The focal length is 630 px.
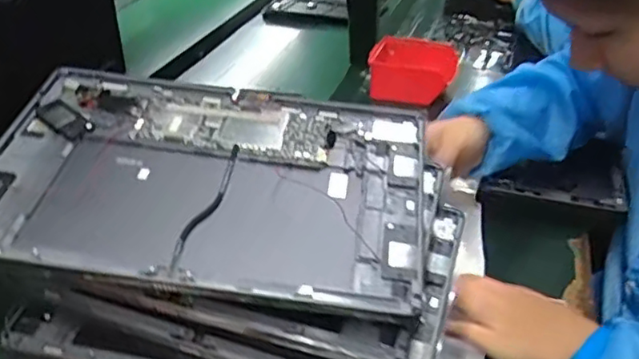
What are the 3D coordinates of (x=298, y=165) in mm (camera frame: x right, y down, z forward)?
(-13, -9, 388)

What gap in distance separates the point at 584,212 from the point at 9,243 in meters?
0.602

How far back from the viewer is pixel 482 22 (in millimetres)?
1312

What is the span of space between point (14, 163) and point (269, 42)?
3.301 feet

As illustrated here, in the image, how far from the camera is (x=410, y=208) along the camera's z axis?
36.8 cm

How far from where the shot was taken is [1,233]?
0.330 metres

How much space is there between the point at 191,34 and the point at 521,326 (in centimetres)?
110.4

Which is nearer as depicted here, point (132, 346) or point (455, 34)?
point (132, 346)

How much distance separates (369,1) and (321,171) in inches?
23.98

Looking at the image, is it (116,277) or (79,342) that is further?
(79,342)

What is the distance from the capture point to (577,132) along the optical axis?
2.476ft

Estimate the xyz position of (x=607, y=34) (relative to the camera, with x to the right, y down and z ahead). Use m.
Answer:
(0.204, -0.102, 0.448)

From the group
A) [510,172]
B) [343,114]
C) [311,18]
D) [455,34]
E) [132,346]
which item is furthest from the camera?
[311,18]

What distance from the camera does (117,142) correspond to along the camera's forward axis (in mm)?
391

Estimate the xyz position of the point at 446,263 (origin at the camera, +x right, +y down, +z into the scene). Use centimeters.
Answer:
(8.1, 5.4, 40.5)

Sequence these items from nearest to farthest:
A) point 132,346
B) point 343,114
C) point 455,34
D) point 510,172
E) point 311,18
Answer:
point 132,346 → point 343,114 → point 510,172 → point 455,34 → point 311,18

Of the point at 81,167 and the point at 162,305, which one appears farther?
the point at 81,167

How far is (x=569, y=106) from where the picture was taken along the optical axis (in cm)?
74.3

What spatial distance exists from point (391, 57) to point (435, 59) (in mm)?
69

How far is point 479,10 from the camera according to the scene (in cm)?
128.7

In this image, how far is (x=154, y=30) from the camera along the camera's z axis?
1.469 m

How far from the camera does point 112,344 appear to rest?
37.2 centimetres

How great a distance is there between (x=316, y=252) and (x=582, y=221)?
1.456 feet
